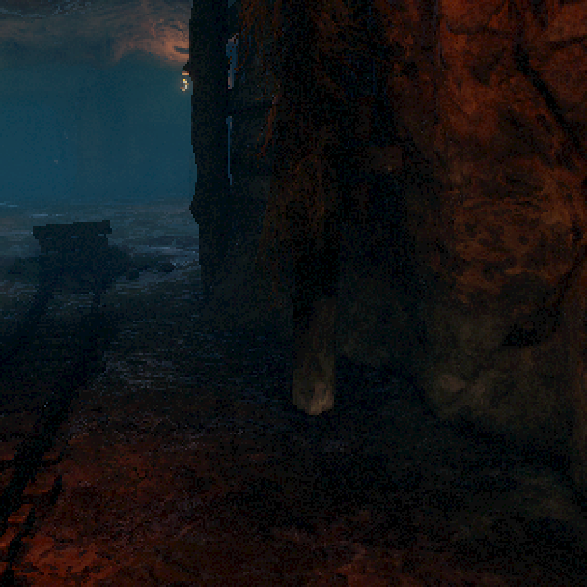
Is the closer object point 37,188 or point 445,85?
point 445,85

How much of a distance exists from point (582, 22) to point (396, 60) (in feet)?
3.93

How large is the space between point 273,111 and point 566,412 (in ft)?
7.96

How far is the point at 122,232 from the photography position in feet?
48.0

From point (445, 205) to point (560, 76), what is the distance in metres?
0.96

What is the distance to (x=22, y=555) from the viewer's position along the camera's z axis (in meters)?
2.76

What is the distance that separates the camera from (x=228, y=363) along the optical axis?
545cm

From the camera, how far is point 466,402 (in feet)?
13.8

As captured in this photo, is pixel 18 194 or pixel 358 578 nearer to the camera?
pixel 358 578

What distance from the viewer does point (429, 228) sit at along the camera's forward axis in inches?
165

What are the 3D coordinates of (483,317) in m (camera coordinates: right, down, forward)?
(1.09, 0.18, 4.01)

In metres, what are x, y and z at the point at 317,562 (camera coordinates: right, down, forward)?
(0.11, 1.29, 2.89)

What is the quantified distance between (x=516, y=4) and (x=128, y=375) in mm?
3518

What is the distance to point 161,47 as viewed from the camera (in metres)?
19.9

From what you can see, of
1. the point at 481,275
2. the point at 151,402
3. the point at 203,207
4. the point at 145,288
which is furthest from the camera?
the point at 145,288

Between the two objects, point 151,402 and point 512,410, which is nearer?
point 512,410

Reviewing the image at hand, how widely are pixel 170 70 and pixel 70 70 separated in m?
5.54

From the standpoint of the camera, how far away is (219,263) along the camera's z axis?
670cm

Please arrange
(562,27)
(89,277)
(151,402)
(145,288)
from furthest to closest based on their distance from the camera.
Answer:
1. (89,277)
2. (145,288)
3. (151,402)
4. (562,27)

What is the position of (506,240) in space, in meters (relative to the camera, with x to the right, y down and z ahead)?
(1.11, -0.26, 3.72)

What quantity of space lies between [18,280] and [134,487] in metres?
6.63

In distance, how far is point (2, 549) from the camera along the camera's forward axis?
263 cm

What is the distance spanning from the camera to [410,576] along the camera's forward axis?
2.76m
